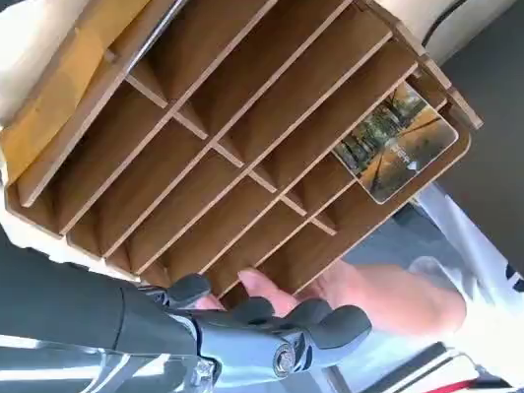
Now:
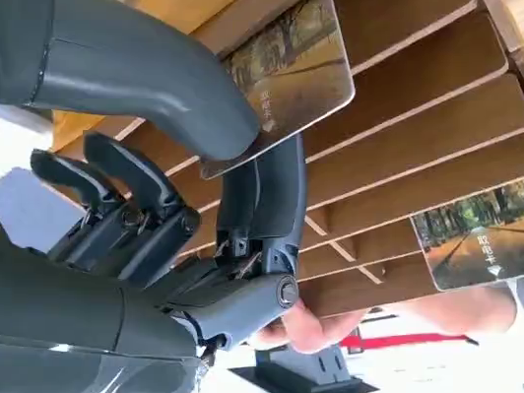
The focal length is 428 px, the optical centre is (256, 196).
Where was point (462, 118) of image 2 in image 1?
[341, 50]
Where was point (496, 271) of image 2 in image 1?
[414, 166]
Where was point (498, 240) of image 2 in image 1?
[406, 142]
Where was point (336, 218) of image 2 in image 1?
[278, 175]
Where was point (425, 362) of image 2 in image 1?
out of view
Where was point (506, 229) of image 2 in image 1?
[408, 132]
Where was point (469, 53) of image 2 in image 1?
out of view
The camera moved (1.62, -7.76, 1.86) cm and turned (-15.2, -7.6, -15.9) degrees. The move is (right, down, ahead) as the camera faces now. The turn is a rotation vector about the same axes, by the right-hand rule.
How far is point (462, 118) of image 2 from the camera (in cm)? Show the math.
Same point in image 1: (341, 50)
Lens distortion: small
Corrected for the turn = (341, 50) rotated by (15.2, 7.6, 15.9) degrees = (480, -57)
Shift in y = -57 − 118 = -175 px
Pixels from centre = -57 − 196 = -253 px
Depth = (focal length × move down − pixels from centre × move ahead) / shift = (428 × (-7.76) − (-253) × 1.86) / (-175) = (-3321.28 − (-470.58)) / (-175) = -2850.7 / (-175) = 16.3 cm
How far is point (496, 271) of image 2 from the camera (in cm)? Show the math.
Same point in image 1: (414, 166)
Lens distortion: small
Corrected for the turn = (414, 166) rotated by (15.2, 7.6, 15.9) degrees = (510, 102)
Shift in y = 102 − 271 = -169 px
Pixels from centre = 102 − 196 = -94 px
Depth = (focal length × move down − pixels from centre × move ahead) / shift = (428 × (-7.76) − (-94) × 1.86) / (-169) = (-3321.28 − (-174.84)) / (-169) = -3146.44 / (-169) = 18.6 cm
